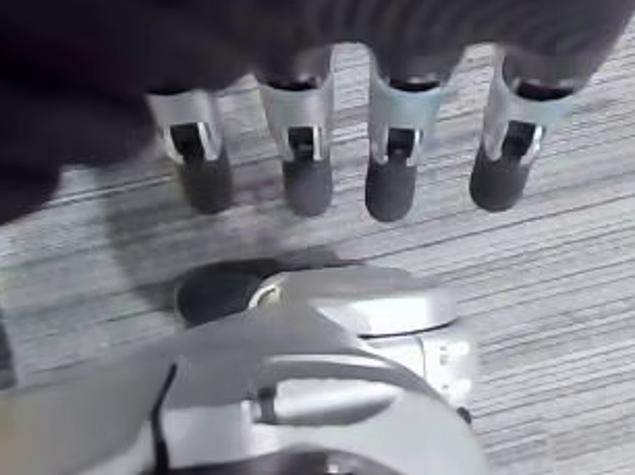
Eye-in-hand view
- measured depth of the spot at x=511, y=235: 640 millimeters
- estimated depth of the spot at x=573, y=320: 638 millimeters
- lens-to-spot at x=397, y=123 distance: 190 millimeters
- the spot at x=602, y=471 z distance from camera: 630 millimeters
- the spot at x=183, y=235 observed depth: 639 millimeters
